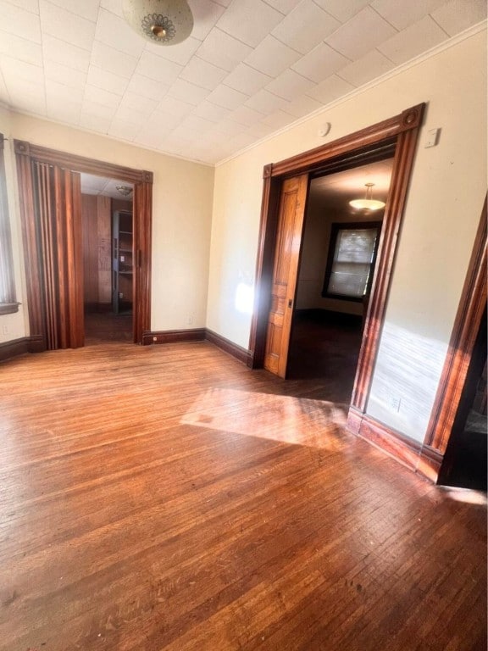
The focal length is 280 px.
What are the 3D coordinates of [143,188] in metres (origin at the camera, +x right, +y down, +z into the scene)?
(-1.43, -1.95, 4.00)

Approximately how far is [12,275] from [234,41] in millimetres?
3397

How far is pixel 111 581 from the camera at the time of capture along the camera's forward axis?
1.22 m

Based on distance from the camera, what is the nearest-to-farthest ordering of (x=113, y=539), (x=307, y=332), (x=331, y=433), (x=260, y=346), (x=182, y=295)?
1. (x=113, y=539)
2. (x=331, y=433)
3. (x=260, y=346)
4. (x=182, y=295)
5. (x=307, y=332)

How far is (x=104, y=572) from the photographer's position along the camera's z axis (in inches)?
49.4

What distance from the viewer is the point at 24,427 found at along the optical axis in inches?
86.7

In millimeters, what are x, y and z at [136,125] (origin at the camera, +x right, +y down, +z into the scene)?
(-1266, -2357, 3311)

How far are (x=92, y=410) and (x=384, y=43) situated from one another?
3543 millimetres

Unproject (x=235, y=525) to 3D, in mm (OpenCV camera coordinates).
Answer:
(-49, 1090, 1531)

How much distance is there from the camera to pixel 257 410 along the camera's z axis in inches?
108

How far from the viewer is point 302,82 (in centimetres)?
228

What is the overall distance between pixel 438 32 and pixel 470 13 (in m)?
0.17

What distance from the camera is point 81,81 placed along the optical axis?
2.50 metres

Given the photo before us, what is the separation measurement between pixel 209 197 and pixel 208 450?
3.89 metres

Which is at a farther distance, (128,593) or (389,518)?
(389,518)

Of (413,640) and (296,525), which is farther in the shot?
(296,525)

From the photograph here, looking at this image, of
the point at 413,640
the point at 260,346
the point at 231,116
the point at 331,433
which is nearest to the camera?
the point at 413,640

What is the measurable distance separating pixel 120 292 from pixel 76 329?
283 centimetres

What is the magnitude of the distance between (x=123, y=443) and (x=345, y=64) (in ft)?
10.7

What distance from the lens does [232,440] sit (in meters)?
2.26

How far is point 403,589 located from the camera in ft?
4.19

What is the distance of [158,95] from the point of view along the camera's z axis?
2621 millimetres

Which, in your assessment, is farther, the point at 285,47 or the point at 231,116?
the point at 231,116
